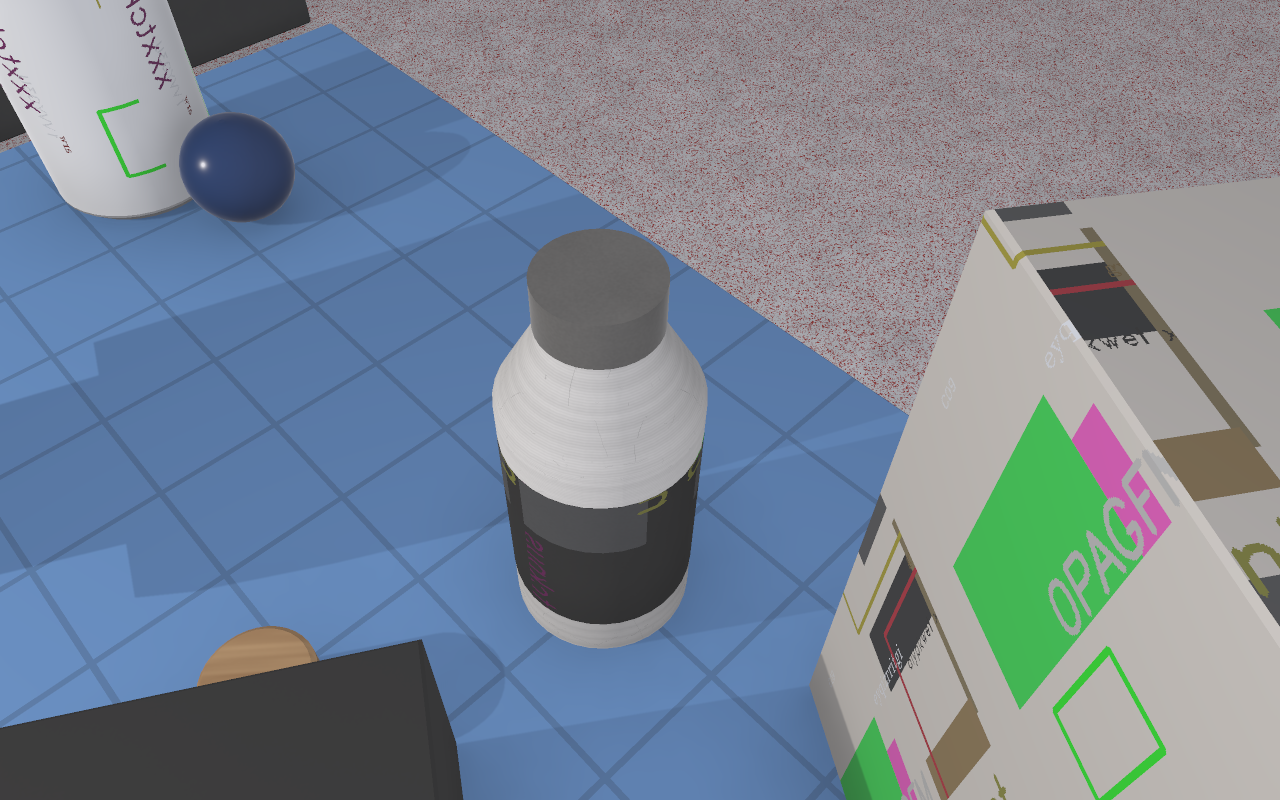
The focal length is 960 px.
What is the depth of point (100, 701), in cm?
26.2
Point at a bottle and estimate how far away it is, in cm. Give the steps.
Location: (600, 441)
Opposite edges: (496, 427), (702, 449)
Span in the image = sqrt((702 - 496)**2 + (449 - 427)**2) = 207 px
True span ~ 4.8 cm
Distance = focal length * true span / span in the image = 960 * 4.8 / 207 = 22.3 cm
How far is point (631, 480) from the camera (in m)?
0.214
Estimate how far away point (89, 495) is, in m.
0.305
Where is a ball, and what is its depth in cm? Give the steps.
Location: (236, 167)
Opposite edges: (237, 112), (237, 221)
Span in the image = 221 - 112 = 109 px
True span ~ 4.1 cm
Distance = focal length * true span / span in the image = 960 * 4.1 / 109 = 36.1 cm
